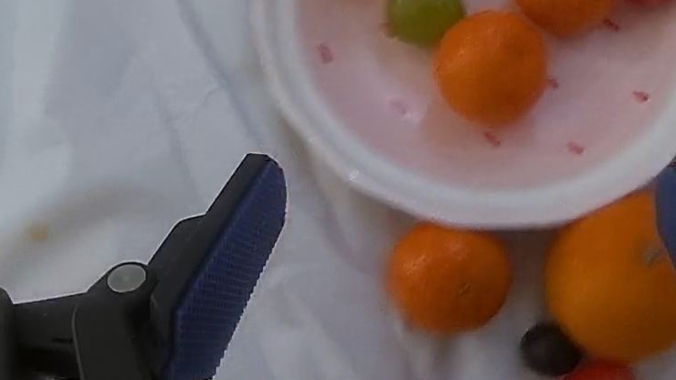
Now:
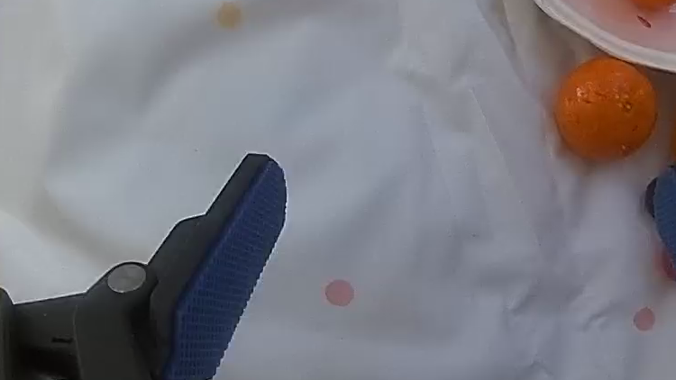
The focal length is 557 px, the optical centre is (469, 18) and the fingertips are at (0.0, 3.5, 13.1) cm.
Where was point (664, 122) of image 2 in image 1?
[530, 270]
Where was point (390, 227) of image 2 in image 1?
out of view
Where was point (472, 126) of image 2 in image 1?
[300, 320]
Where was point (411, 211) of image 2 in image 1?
out of view
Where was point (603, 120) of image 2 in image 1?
[442, 300]
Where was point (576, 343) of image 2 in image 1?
out of view
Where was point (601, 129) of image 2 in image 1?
[442, 309]
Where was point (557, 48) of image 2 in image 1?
[381, 209]
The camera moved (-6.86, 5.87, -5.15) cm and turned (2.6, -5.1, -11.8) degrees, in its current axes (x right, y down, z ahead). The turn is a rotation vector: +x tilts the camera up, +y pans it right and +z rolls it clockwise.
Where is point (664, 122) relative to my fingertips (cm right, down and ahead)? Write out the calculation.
Same point in image 1: (530, 270)
Lens distortion: significant, but it mostly cancels in the depth
Corrected for the turn = (530, 270) rotated by (-2.6, 5.1, 11.8) degrees = (525, 316)
Shift in y = 316 - 122 = 194 px
Pixels from centre = 316 - 18 = 298 px
Depth = (focal length * move down - pixels from centre * move ahead) / shift = (557 * 5.87 - 298 * (-5.15)) / 194 = (3269.59 - (-1534.7)) / 194 = 4804.29 / 194 = 24.8 cm
Right of the camera: about 9.2 cm
Down from the camera: about 4.9 cm
From the fingertips = (right, down, depth) - fingertips = (9.2, 4.9, 24.8) - (0.0, 3.5, 13.1) = (9.2, 1.4, 11.7) cm
Between the fingers? no
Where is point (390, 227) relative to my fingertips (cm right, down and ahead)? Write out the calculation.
Same point in image 1: out of view, so can't triangulate
Estimated depth: about 19.7 cm
Right of the camera: about -2.9 cm
Down from the camera: about 7.8 cm
From the fingertips = (right, down, depth) - fingertips = (-2.9, 7.8, 19.7) - (0.0, 3.5, 13.1) = (-2.9, 4.3, 6.6) cm
Between the fingers? no
